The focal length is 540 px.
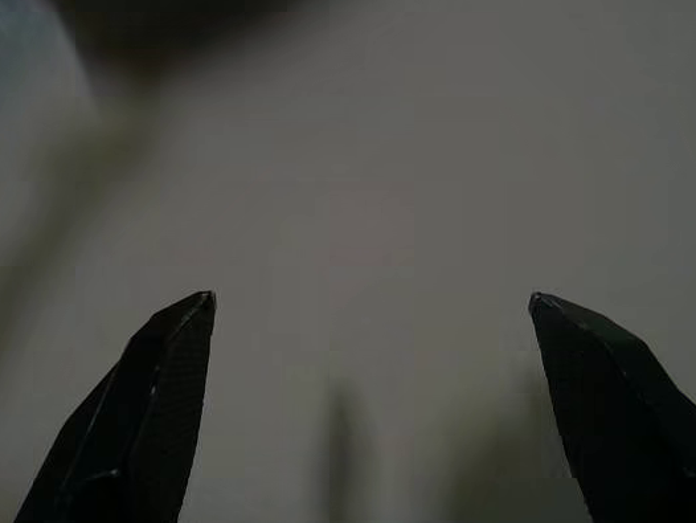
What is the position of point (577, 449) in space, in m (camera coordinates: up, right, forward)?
(-0.030, 0.037, 0.090)

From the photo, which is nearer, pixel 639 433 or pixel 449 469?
pixel 639 433

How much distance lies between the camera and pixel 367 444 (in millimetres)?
185

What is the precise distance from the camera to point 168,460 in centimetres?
7.8

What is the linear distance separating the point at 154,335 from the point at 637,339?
7.5 cm

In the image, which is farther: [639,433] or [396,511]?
[396,511]

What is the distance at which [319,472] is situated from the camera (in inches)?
7.26

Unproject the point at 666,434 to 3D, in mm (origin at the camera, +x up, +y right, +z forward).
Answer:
(-22, 40, 69)

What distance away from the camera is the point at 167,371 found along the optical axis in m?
0.079

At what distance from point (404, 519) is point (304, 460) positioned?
0.131 feet

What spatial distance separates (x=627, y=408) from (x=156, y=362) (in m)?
0.067

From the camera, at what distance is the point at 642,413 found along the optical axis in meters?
0.073

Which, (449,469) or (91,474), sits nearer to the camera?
(91,474)

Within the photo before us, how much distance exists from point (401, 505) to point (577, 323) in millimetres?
104

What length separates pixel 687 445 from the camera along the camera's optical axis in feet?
0.223

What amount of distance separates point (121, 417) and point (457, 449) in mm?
124

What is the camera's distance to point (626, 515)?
7.7cm

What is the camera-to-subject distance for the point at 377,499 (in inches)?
6.82

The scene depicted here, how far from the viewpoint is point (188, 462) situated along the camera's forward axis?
0.285 feet

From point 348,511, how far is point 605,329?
11.8 cm

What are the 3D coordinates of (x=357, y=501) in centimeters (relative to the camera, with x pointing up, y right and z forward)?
(-7.7, 0.3, 17.5)
